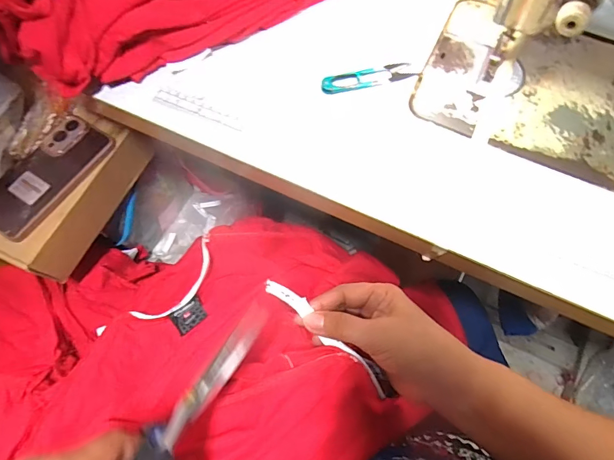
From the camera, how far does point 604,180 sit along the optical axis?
352mm

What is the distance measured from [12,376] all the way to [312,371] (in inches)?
16.24

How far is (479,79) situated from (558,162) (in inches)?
4.55

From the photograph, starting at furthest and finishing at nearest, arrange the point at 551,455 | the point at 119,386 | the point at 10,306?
the point at 10,306 > the point at 119,386 > the point at 551,455

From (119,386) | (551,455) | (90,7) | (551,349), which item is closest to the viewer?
(551,455)

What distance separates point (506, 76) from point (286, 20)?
243 millimetres

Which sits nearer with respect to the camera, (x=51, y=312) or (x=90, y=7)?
(x=90, y=7)

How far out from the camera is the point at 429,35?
425 mm

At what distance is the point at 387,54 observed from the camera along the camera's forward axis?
42.0 cm

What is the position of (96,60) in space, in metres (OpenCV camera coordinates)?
(-0.199, -0.161, 0.398)

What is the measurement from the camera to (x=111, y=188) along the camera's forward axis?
1.842ft

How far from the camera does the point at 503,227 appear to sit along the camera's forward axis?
36.9 cm

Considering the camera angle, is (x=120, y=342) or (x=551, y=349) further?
(x=551, y=349)

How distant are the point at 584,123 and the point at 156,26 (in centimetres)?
42.4

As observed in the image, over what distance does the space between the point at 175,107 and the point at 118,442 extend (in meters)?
0.30

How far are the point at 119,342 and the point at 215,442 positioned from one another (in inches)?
7.62

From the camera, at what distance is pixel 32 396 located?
1.619ft

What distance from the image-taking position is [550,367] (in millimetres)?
932

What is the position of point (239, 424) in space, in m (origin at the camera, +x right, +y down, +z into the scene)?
(-0.051, 0.150, 0.314)

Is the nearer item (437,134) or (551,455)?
(551,455)

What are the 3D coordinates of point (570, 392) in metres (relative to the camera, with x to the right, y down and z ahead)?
(0.600, 0.370, 0.860)

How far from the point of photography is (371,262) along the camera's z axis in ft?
1.71

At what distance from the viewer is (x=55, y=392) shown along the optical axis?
1.592 feet
